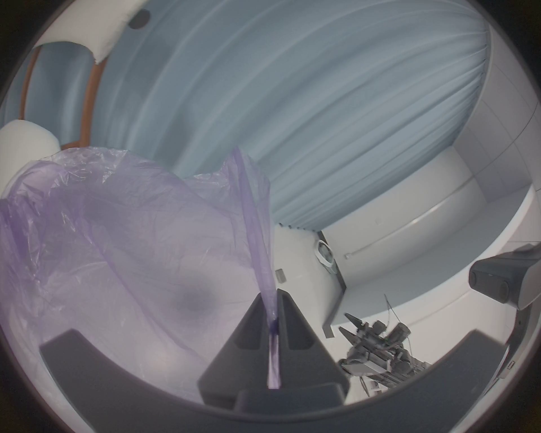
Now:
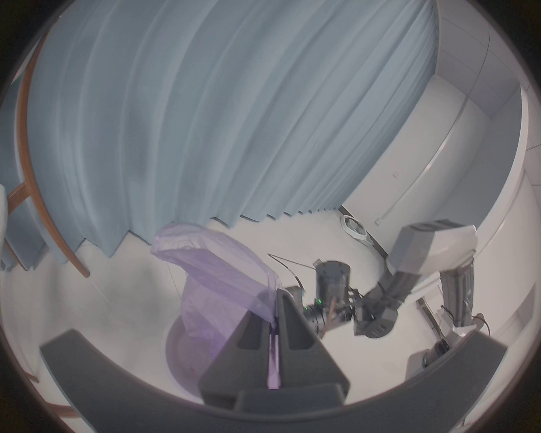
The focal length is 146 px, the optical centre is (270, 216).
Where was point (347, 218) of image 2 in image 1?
[321, 243]
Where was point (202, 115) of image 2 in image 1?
[229, 135]
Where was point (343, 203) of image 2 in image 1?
[322, 229]
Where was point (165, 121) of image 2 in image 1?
[203, 137]
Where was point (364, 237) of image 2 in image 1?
[330, 265]
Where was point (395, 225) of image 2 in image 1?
[361, 263]
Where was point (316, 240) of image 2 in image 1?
[286, 253]
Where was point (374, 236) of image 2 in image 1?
[339, 266]
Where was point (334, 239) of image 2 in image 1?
[301, 257]
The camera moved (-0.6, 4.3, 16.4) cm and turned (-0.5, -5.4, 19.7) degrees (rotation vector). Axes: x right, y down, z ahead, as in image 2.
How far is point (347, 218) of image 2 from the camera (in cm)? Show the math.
In image 1: (321, 243)
Lens distortion: too large to triangulate
Depth ≈ 186.8 cm
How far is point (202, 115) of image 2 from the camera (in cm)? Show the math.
In image 1: (229, 135)
Lens distortion: too large to triangulate
Depth ≈ 33.6 cm
